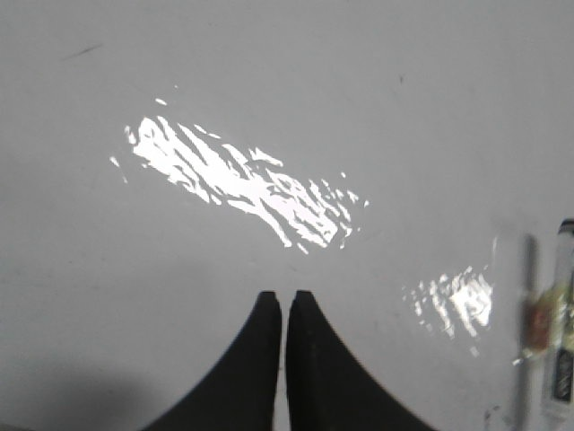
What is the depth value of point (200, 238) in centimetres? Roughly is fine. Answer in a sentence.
The range from the camera to point (200, 238) is 19 cm.
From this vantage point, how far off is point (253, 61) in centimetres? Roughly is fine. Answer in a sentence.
The depth of point (253, 61) is 22 cm.
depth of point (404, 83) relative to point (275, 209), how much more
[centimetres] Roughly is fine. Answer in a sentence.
The offset in depth of point (404, 83) relative to point (275, 209) is 6 cm.
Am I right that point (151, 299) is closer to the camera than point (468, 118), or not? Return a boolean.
True
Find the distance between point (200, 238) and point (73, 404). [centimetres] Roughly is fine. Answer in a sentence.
The 3D distance between point (200, 238) and point (73, 404) comes to 7 cm.
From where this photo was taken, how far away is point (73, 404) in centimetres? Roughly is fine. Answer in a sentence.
The camera sees point (73, 404) at a depth of 15 cm.
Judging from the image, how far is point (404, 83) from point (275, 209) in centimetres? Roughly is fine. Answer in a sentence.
The vector from point (404, 83) to point (275, 209) has a length of 12 cm.
